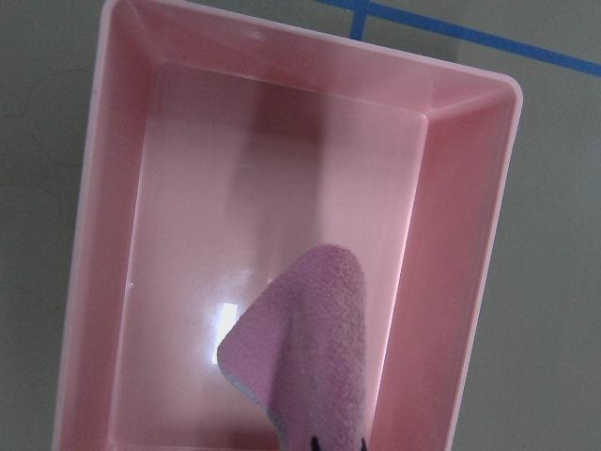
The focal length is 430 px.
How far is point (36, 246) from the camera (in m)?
0.32
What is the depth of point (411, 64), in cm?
25.9
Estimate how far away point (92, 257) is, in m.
0.25
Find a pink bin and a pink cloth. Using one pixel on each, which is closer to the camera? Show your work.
Pink bin: at (251, 141), depth ≈ 34.0 cm
Pink cloth: at (293, 352), depth ≈ 18.3 cm
Comparison: 18.3 < 34.0
Closer to the camera: pink cloth
